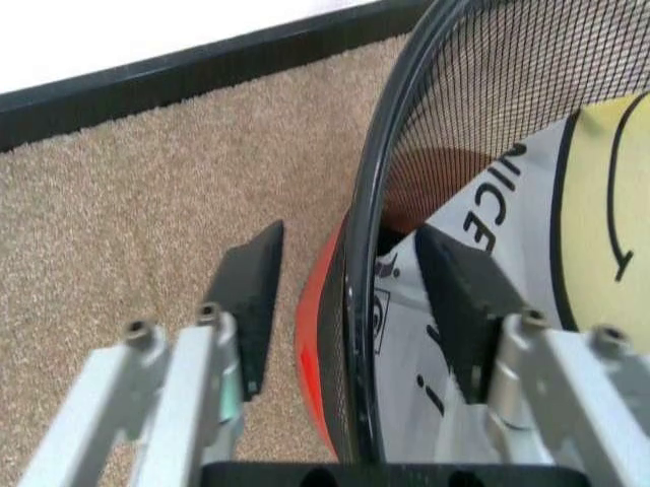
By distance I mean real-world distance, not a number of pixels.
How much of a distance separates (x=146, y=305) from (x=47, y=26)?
0.592ft

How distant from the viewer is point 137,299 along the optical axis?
0.309m

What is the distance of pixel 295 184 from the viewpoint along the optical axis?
0.369 metres

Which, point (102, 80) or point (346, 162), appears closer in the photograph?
point (102, 80)

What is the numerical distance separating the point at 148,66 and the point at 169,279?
0.150m

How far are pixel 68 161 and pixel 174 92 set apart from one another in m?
0.110

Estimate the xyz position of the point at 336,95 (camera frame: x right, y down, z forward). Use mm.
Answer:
(17, -137, 399)

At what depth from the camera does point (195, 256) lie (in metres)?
0.329

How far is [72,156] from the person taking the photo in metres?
0.314

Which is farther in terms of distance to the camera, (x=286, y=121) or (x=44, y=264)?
(x=286, y=121)

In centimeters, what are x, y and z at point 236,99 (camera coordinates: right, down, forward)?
(-9.6, -12.2, 36.6)

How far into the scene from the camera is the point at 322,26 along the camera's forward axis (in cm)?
36.1

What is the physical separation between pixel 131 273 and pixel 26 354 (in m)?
0.094

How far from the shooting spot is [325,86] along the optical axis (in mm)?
397

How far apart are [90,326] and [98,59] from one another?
175 mm

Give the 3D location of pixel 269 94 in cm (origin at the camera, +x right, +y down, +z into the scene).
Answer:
(-6.1, -13.0, 37.7)

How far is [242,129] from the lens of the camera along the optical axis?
14.27 inches

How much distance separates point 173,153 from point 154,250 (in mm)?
78

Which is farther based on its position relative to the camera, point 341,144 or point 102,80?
point 341,144

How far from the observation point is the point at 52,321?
29.0 cm

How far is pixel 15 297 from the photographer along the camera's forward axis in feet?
0.938
